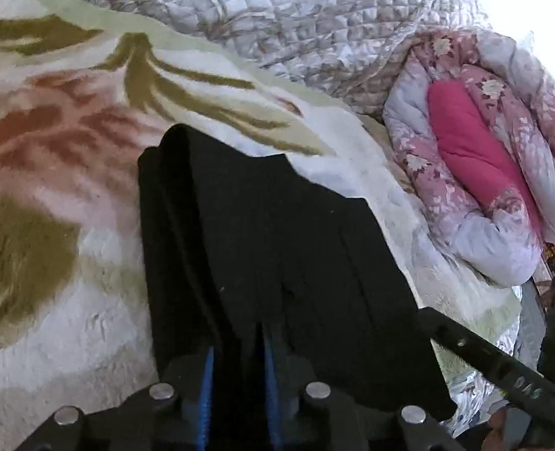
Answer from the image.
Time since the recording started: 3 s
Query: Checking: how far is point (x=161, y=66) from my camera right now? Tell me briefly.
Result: Approximately 27.9 centimeters.
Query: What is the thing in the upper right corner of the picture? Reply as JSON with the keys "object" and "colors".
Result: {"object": "bunched-up floral bedding", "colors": ["white", "pink"]}
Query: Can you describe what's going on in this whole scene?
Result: A piece of black fabric lies folded on a pale cover with large olive and reddish-brown patterns. Behind it are a light grey quilted cloth and a bundle of pink and white floral bedding. Dark parts of what looks like a gripper, with rounded metal knobs, show along the bottom and right edges.
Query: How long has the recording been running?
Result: The recording has been running for 3 s.
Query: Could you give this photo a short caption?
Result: Folded black cloth on patterned bedding
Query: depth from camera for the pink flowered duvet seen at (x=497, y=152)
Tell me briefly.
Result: The pink flowered duvet seen at (x=497, y=152) sits about 44.7 centimeters away.
